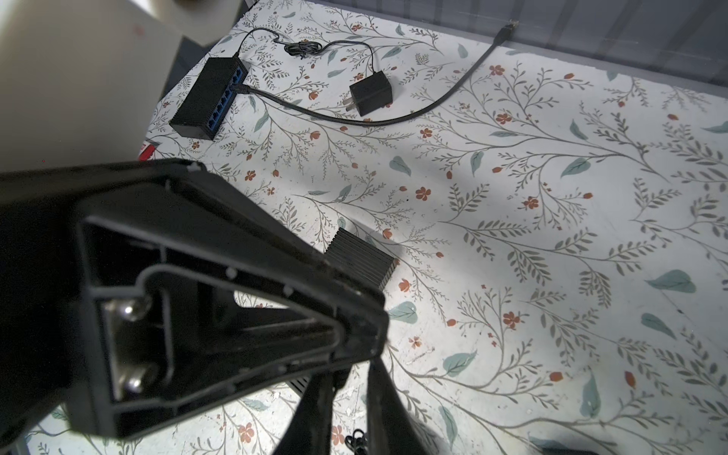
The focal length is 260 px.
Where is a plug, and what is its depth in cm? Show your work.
Position in the image: (370, 90)
Opposite edges: (360, 81), (374, 109)
Size in the image = √((374 - 360)² + (109 - 81)²) = 31 px
Real size ≈ 4.0 cm
Distance = focal length · real size / size in the image = 260 · 4.0 / 31 = 33.5 cm
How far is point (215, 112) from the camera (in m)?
0.399
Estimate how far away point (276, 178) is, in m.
0.348
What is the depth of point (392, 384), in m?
0.077
